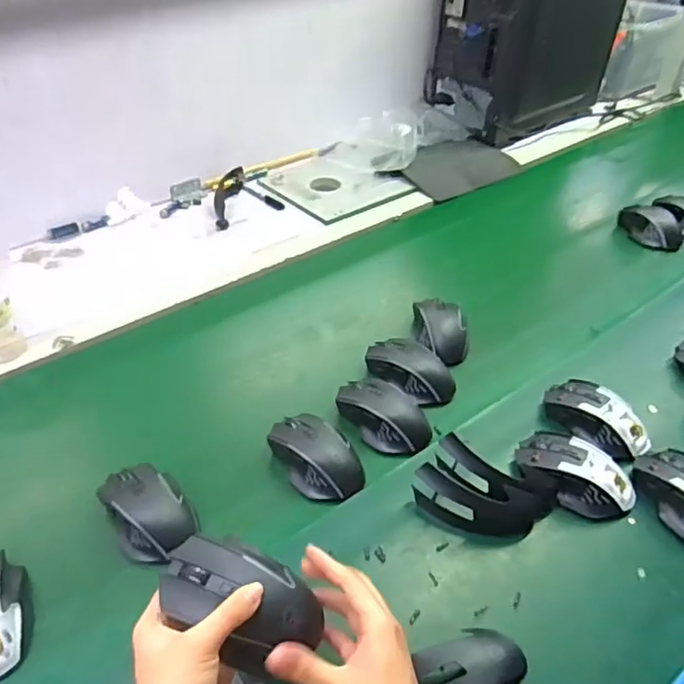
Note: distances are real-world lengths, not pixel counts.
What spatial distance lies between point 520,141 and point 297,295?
2.256ft

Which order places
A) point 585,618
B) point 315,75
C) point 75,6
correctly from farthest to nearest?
point 315,75
point 75,6
point 585,618

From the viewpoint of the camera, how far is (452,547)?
0.544 metres

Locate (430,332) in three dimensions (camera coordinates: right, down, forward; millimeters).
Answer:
(111, -8, 766)

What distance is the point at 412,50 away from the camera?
1.223 meters

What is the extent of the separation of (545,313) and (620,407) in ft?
0.873

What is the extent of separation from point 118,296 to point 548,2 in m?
0.910

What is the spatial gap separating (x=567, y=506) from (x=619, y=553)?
6.1cm

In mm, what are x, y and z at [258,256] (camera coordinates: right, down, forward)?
(-129, -125, 940)

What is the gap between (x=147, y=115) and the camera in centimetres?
97.8

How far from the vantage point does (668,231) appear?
981mm

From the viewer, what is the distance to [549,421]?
2.213ft

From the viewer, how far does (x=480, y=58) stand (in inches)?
46.42

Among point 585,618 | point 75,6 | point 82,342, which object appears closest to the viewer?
point 585,618

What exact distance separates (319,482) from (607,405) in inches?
12.58

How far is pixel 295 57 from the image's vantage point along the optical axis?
41.90 inches

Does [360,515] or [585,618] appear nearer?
[585,618]

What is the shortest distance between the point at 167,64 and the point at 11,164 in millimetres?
275

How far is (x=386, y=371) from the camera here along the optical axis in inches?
28.46

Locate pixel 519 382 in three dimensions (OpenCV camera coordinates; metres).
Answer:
(0.217, 0.053, 0.739)

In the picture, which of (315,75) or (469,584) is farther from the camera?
(315,75)

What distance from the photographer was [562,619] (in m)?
0.497

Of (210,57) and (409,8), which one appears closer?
(210,57)
